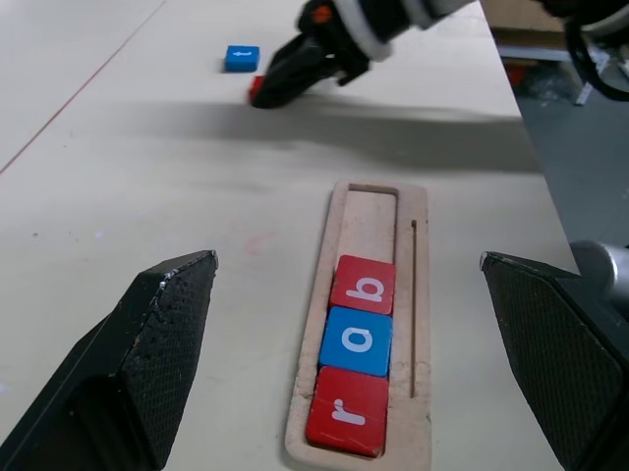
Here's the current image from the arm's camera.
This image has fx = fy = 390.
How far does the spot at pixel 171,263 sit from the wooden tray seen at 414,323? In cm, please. 14.3 cm.
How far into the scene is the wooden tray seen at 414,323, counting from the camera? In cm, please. 19.7 cm.
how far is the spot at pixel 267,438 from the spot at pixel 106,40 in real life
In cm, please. 44.5 cm.
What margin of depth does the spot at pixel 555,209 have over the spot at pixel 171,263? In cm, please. 16.6 cm.
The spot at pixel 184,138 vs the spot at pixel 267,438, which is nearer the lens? The spot at pixel 267,438.
